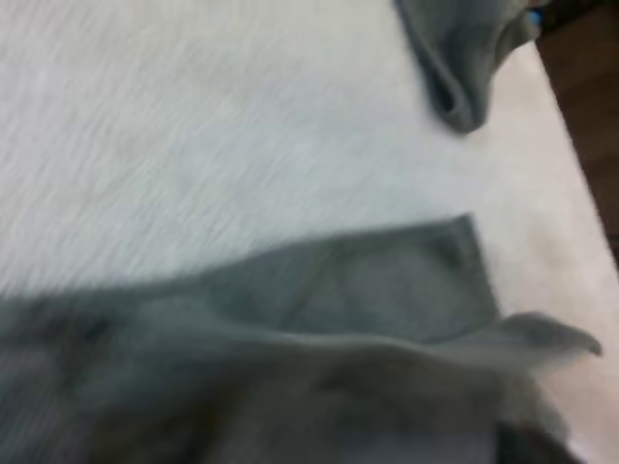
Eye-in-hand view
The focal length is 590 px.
Operator: how far is the surface at <37, 148> from the surface at <191, 180> in real life
Reply in plain English.
Robot: The surface at <37, 148> lies at a distance from the surface at <191, 180> of about 3.9 cm.
Operator: Camera distance of the surface at <37, 148>? Reply in plain English.
Robot: The camera is separated from the surface at <37, 148> by 13.0 cm.
Operator: Which one is more in the foreground, the surface at <191, 180> or the surface at <49, 145>? Reply in plain English.
Robot: In this photo, of the surface at <191, 180> and the surface at <49, 145>, the one closer to the camera is the surface at <49, 145>.
Operator: Can you tell how far the surface at <232, 70> is from the camera? Reply in plain English.
Robot: The surface at <232, 70> sits 18.3 cm from the camera.
Operator: Please compute the straight-line distance between the surface at <104, 119> and the surface at <49, 145>. Reply in plain English.
Robot: Going straight from the surface at <104, 119> to the surface at <49, 145> covers 1.7 cm.
Operator: How far does the camera sit from the surface at <104, 119>? Reply in plain English.
Robot: The camera is separated from the surface at <104, 119> by 14.4 cm.
Operator: Compute the depth of the surface at <40, 173> in camera coordinates. Reply in plain English.
Robot: The distance from the camera to the surface at <40, 173> is 12.8 cm.
